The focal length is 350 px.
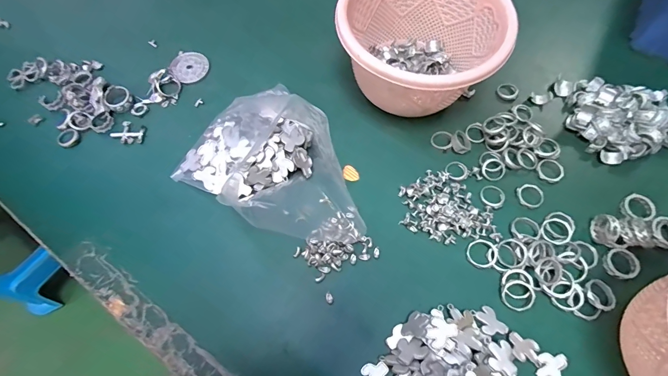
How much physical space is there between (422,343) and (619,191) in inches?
9.26

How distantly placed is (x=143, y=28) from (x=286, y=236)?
0.445 m

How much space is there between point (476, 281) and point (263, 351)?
18.4 centimetres

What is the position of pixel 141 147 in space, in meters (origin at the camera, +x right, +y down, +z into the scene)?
(-0.198, -0.042, 0.353)

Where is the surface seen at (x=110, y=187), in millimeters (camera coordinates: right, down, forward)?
(-218, -1, 334)

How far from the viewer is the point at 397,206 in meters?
0.324

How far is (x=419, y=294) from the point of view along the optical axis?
293 millimetres

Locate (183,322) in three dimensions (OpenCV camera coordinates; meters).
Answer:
(-0.124, 0.111, 0.283)

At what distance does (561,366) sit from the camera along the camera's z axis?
0.878 feet

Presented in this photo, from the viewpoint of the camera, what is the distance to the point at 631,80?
15.13 inches

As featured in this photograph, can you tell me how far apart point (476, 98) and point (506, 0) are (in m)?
0.094

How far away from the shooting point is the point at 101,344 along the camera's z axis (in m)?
0.882

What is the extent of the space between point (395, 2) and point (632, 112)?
251 mm

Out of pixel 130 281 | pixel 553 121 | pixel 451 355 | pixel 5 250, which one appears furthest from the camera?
pixel 5 250

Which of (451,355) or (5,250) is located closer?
(451,355)

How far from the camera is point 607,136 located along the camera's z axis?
0.339 metres

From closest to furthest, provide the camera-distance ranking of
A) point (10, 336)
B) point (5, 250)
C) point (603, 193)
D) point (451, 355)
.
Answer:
point (451, 355) < point (603, 193) < point (10, 336) < point (5, 250)

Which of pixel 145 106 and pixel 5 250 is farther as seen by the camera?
pixel 5 250

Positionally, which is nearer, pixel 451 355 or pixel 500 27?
pixel 451 355

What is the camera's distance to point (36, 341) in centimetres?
88.9

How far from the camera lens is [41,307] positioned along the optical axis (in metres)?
0.912

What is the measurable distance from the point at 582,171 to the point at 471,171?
10.7 centimetres

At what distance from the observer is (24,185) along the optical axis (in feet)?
1.091
